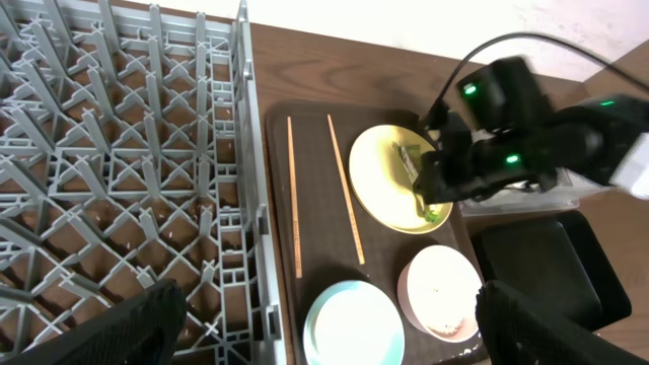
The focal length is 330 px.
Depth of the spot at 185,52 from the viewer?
Roughly 478 millimetres.
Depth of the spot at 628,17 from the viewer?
Roughly 715 millimetres.
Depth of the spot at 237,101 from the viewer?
Roughly 447 millimetres.
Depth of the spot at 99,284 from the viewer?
Roughly 327 millimetres.
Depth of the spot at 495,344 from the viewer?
Roughly 85 millimetres.
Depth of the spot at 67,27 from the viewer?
Roughly 415 millimetres.
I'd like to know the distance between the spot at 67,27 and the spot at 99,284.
Roughly 329 millimetres.
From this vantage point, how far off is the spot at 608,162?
Roughly 262 millimetres.
